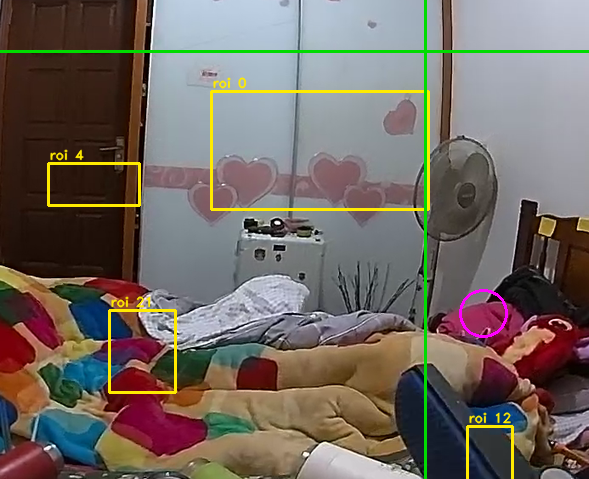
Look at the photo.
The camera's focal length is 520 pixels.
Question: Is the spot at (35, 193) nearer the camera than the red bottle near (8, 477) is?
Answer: no

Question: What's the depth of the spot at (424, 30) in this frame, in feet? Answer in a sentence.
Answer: The z-distance from the camera to the spot at (424, 30) is 8.0 ft.

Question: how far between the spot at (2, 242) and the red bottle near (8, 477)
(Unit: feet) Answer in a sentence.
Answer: The vector from the spot at (2, 242) to the red bottle near (8, 477) has a length of 8.9 ft.

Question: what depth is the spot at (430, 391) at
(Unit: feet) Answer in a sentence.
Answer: The spot at (430, 391) appears at a camera distance of 0.4 ft.

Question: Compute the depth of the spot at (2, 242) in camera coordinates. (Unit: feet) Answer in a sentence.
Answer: From the viewpoint of this photo, the spot at (2, 242) is 9.0 ft away.

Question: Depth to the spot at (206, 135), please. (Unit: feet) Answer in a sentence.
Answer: The z-distance from the camera to the spot at (206, 135) is 7.6 ft.

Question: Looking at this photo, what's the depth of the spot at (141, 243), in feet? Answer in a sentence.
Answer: The range from the camera to the spot at (141, 243) is 7.7 ft.

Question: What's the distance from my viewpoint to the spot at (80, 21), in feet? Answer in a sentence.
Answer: The z-distance from the camera to the spot at (80, 21) is 8.6 ft.

